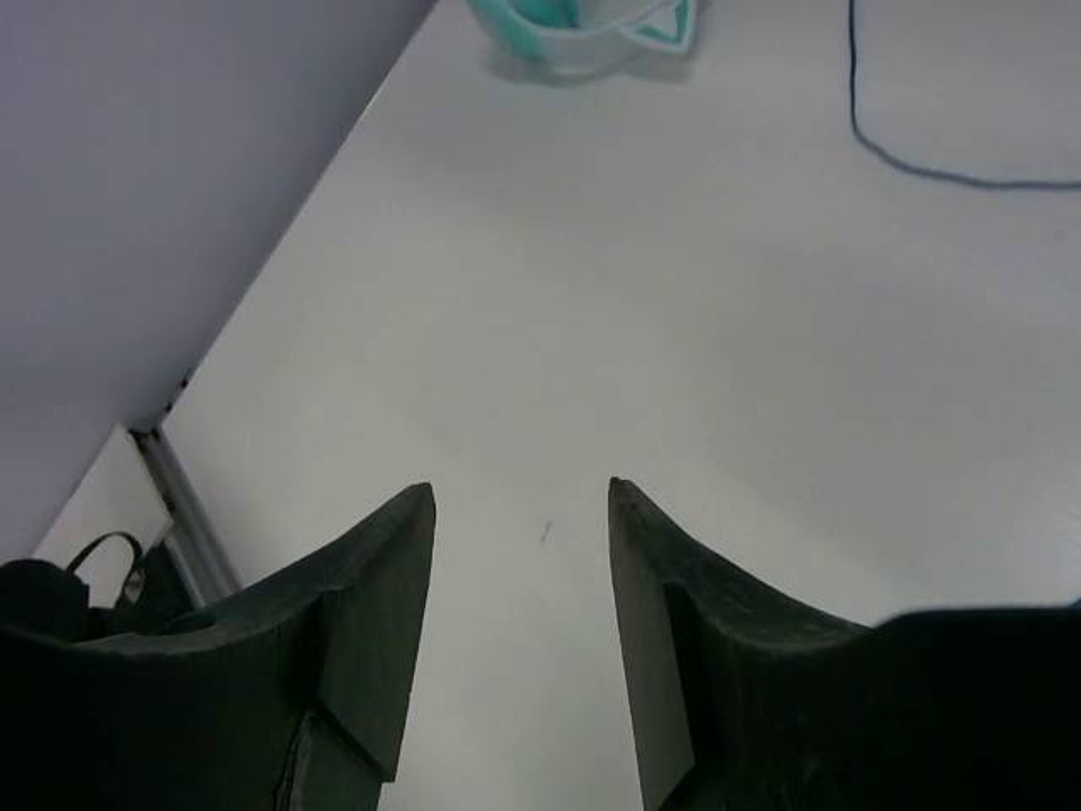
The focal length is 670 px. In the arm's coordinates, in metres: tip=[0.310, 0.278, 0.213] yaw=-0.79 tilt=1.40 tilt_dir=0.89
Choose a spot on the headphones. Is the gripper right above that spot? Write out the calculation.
Headphones: pixel (546, 32)
Going straight down, the gripper lands at: (755, 622)
Gap right in the picture ≈ -0.058 m
Gap up in the picture ≈ 0.370 m
Picture right, in the arm's axes = (cos(yaw), sin(yaw)) = (cos(-0.79), sin(-0.79)) = (0.704, -0.710)
Picture up, in the arm's axes = (-sin(yaw), cos(yaw)) = (0.710, 0.704)
Move = gap right * picture right + gap up * picture up = -0.058 * (0.704, -0.710) + 0.370 * (0.710, 0.704) = (0.222, 0.302) m
Goal = tip + move = (0.310, 0.278) + (0.222, 0.302) = (0.532, 0.580) m
Distance to move = sqrt(0.222^2 + 0.302^2) = 0.375 m
Lined up (within 0.02 m)? 0.375 >= 0.02, so no
